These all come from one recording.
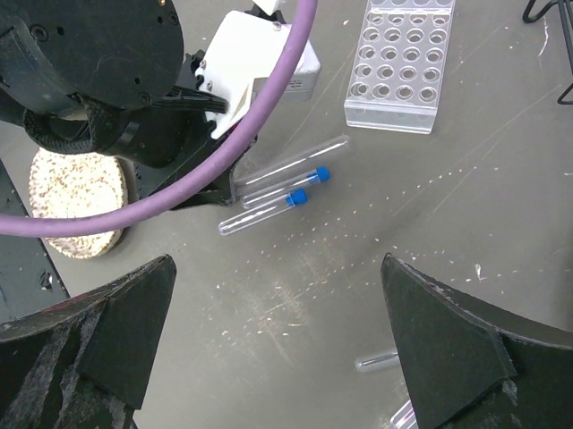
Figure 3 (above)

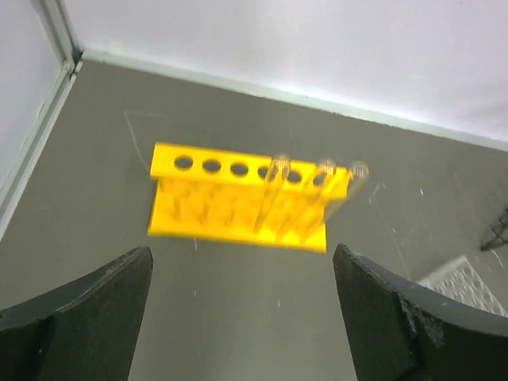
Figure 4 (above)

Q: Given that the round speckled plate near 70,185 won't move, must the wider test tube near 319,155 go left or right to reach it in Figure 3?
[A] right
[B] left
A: B
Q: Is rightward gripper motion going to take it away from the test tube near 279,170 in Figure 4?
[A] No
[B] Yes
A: A
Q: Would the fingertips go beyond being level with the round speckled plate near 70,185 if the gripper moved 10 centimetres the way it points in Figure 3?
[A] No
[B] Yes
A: A
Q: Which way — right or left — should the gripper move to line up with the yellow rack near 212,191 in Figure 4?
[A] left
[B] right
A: A
